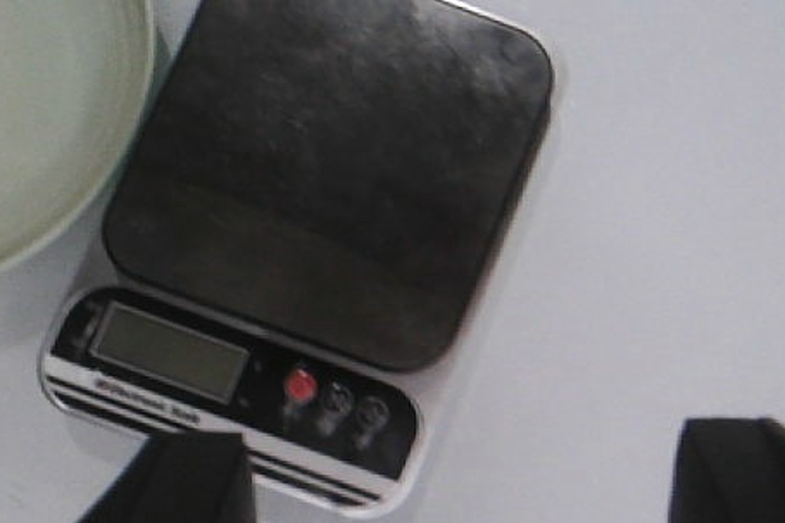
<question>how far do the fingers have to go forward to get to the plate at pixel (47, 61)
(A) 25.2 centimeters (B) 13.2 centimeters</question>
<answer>A</answer>
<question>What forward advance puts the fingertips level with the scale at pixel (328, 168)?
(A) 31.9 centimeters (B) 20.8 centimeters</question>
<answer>B</answer>
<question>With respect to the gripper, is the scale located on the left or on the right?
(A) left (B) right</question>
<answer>A</answer>
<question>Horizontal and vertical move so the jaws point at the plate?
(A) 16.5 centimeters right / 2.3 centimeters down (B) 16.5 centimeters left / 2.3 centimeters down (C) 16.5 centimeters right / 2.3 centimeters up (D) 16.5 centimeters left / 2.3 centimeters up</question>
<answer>D</answer>
